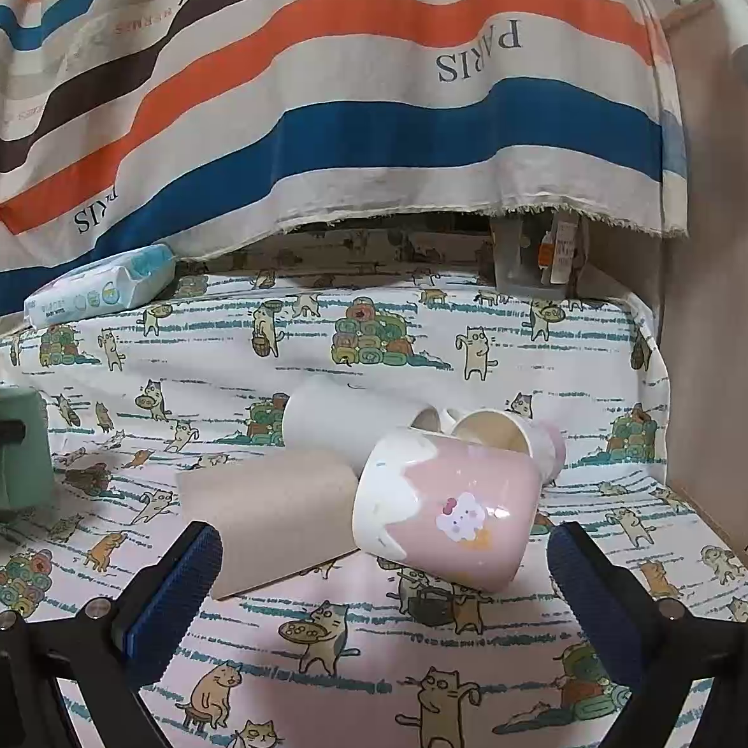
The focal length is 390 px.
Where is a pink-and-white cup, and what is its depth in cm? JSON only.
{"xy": [441, 505], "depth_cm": 19.1}
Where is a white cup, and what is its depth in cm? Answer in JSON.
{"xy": [341, 419], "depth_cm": 29.9}
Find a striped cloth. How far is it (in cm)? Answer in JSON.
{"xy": [214, 117], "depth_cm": 29.8}
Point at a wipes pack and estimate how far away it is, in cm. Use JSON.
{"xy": [122, 281], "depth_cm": 33.8}
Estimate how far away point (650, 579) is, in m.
0.205
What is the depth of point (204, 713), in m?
0.128
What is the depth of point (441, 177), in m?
0.325
